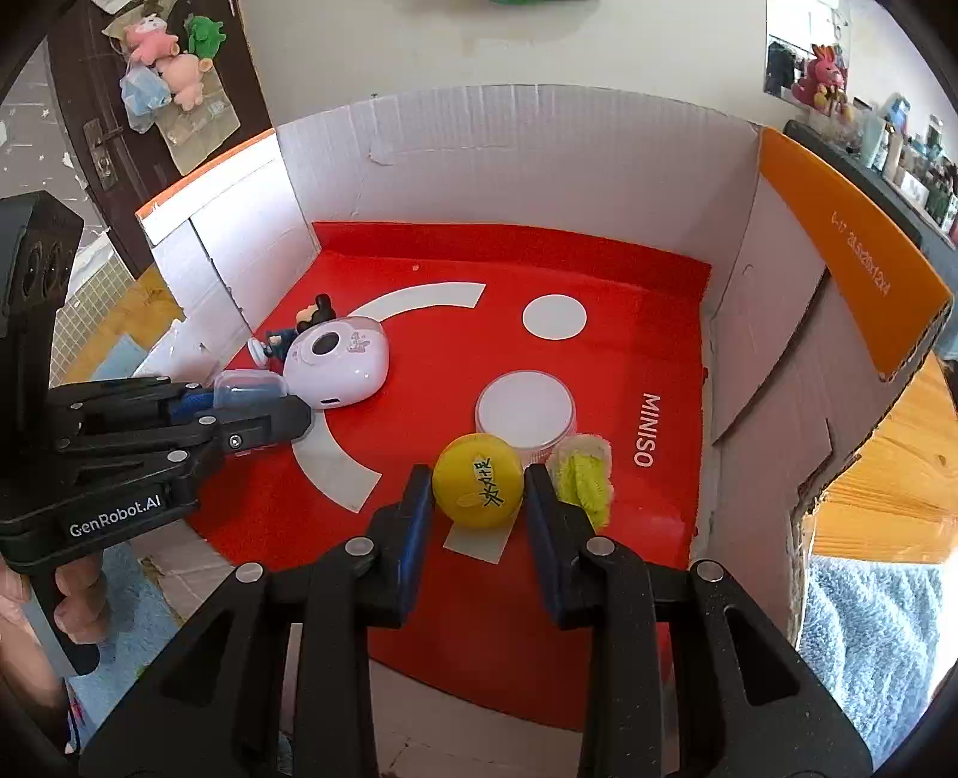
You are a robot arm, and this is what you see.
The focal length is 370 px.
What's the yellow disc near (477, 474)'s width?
The yellow disc near (477, 474): about 2.8 centimetres.
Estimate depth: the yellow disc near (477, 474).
Depth: 11.0 centimetres.
